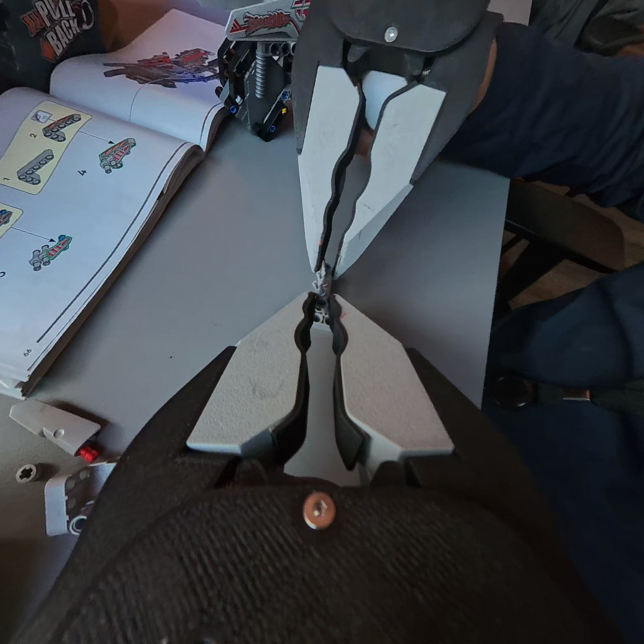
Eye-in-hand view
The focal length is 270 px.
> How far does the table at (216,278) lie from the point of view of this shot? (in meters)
about 0.177 m
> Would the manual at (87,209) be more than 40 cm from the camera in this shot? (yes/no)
no
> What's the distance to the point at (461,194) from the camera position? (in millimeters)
about 245 mm
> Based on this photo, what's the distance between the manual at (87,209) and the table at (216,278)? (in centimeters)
about 9.3 cm
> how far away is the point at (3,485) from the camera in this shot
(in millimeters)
about 121 mm
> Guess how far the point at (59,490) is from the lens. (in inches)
about 4.4 in
